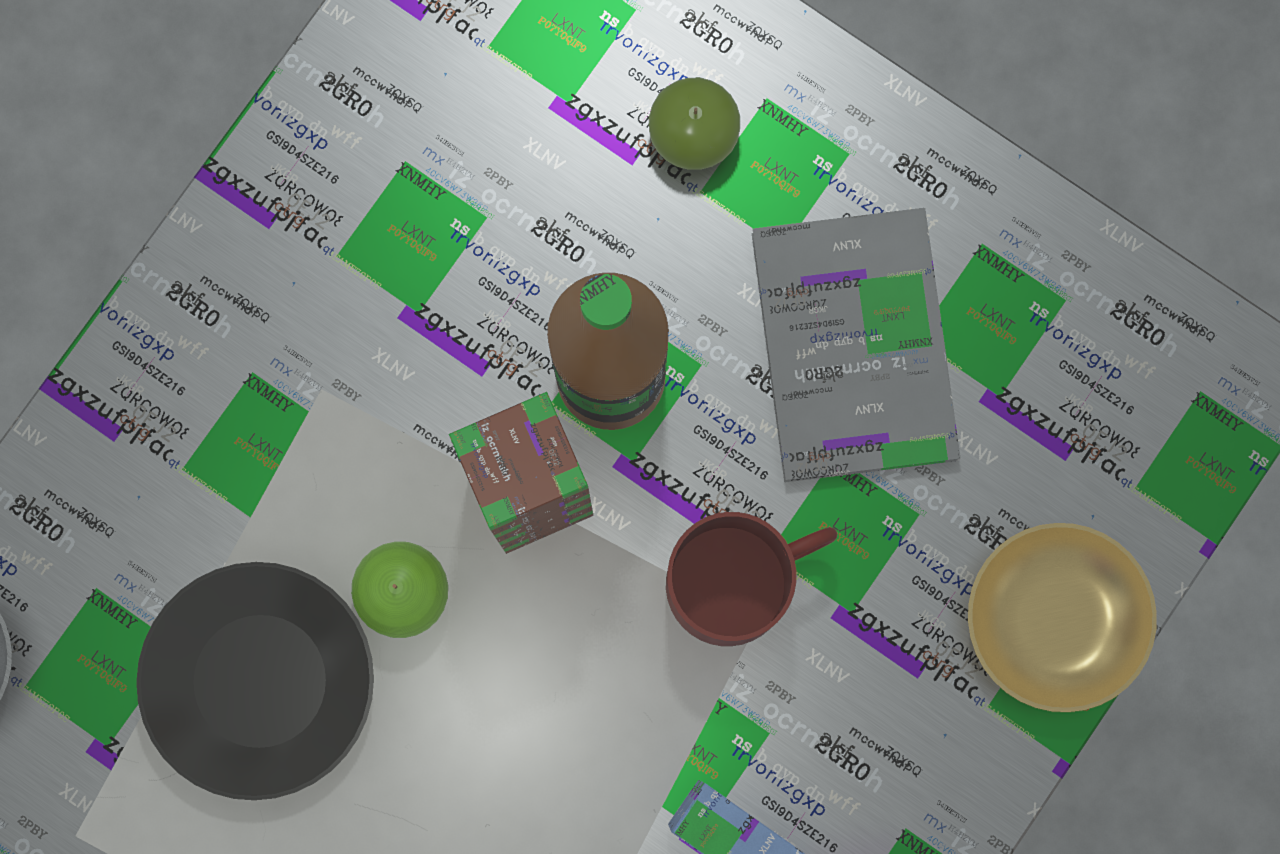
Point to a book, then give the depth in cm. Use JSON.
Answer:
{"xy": [855, 345], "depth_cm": 173.9}

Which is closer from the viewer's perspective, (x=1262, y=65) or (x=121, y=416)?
(x=121, y=416)

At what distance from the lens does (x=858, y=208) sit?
176.8cm

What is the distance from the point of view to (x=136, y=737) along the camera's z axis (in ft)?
5.643

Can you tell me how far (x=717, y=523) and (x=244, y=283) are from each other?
1.230ft

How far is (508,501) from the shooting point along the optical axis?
5.039ft

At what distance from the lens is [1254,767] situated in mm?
2518

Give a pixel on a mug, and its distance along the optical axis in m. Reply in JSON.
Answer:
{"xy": [735, 576], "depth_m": 1.730}

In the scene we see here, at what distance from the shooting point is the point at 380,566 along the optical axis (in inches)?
66.08

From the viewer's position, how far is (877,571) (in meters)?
1.735

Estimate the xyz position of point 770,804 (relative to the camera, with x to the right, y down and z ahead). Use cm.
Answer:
(8.9, 25.8, 171.5)

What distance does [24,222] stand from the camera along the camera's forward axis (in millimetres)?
2587

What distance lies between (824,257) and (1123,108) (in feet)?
3.146

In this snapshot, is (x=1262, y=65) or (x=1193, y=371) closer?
(x=1193, y=371)

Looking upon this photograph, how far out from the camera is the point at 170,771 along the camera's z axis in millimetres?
1717

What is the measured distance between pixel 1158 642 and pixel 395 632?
1.095m

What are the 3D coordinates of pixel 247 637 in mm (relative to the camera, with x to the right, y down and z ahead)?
(-269, 145, 1725)

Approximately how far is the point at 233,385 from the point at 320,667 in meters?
0.206
